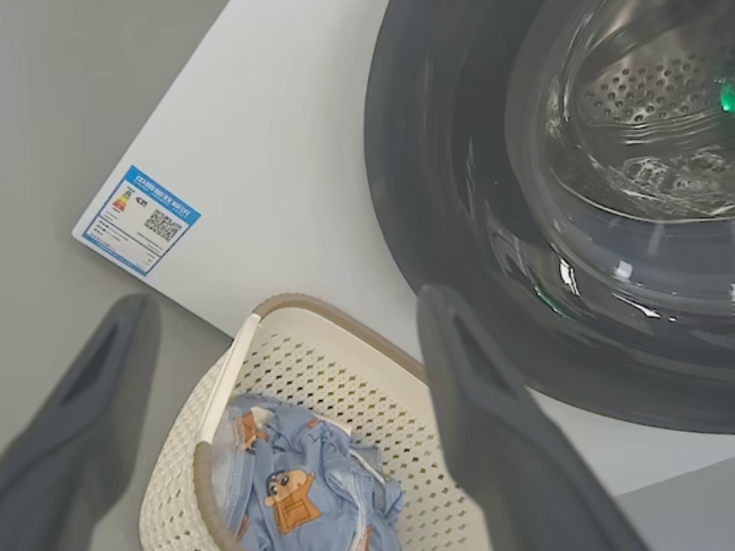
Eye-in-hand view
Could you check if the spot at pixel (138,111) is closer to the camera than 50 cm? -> No
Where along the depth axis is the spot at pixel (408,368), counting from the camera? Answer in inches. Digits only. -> 22.6
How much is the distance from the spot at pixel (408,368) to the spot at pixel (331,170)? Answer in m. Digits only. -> 0.205
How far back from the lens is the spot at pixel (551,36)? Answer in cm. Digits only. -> 37.0
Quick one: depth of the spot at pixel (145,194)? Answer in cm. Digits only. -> 48.5
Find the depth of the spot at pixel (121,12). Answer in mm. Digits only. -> 745
